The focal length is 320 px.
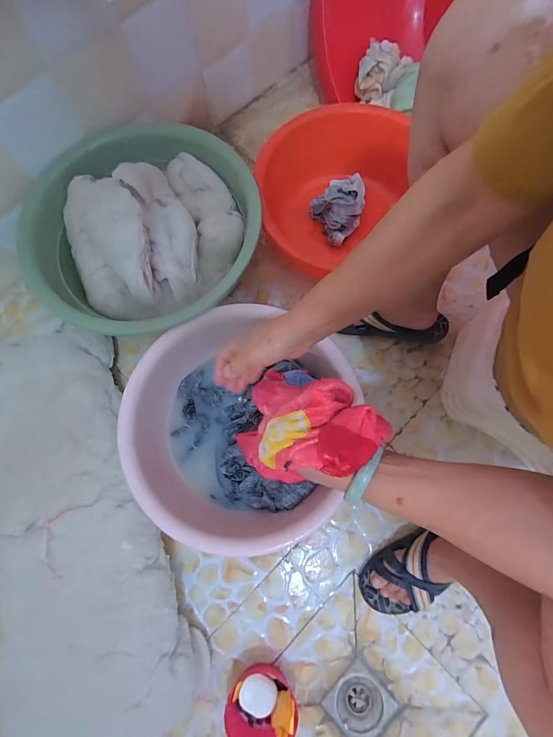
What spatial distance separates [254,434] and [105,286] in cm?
39.1

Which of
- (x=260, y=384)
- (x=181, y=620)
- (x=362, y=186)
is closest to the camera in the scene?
(x=260, y=384)

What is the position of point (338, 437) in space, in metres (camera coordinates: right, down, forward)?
(0.066, 0.074, 0.343)

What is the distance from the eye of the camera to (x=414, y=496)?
30.8 cm

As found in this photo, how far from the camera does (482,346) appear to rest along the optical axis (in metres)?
0.593

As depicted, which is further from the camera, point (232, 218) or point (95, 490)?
point (232, 218)

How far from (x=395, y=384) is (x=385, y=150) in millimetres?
539

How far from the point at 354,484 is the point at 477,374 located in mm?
370

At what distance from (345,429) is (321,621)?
457mm

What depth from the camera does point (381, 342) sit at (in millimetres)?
702

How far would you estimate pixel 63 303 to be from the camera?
1.824 ft

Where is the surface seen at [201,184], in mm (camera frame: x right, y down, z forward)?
(-154, -377, 660)

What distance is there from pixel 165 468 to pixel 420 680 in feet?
1.894

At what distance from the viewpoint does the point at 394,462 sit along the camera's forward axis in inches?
13.38

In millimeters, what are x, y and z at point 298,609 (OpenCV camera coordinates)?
(41, 442, 592)

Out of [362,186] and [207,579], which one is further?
[362,186]

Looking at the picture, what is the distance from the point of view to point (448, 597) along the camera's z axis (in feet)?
1.918

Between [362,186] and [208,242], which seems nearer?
[208,242]

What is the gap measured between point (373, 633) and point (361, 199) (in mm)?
855

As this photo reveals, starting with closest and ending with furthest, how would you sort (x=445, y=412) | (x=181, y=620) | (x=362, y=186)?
(x=181, y=620) < (x=445, y=412) < (x=362, y=186)

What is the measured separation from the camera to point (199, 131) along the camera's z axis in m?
0.642

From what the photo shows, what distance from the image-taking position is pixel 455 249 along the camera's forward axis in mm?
299

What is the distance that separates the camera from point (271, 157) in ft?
2.345
